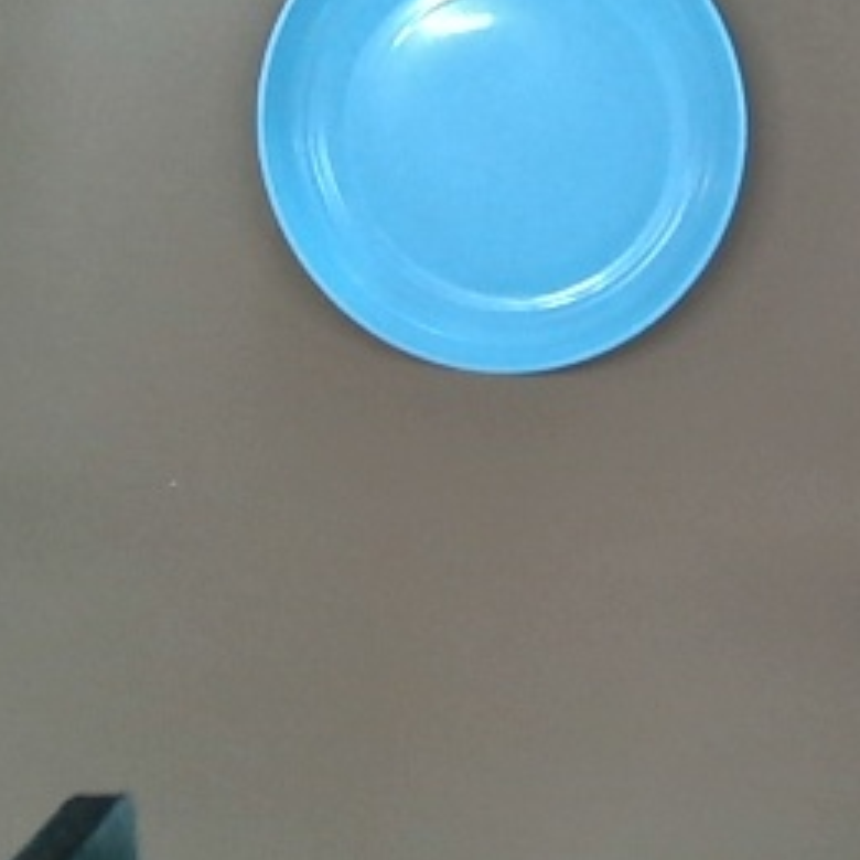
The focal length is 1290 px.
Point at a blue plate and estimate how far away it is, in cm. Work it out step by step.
Position in the image: (504, 117)
Endpoints: (259, 125), (745, 125)
Span in the image = 745 - 259 = 486 px
Physical span ≈ 19.9 cm
Depth = focal length × physical span / span in the image = 1290 × 19.9 / 486 = 52.8 cm
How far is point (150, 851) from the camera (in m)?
0.614
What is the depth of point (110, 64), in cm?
54.0
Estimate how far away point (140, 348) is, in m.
0.564
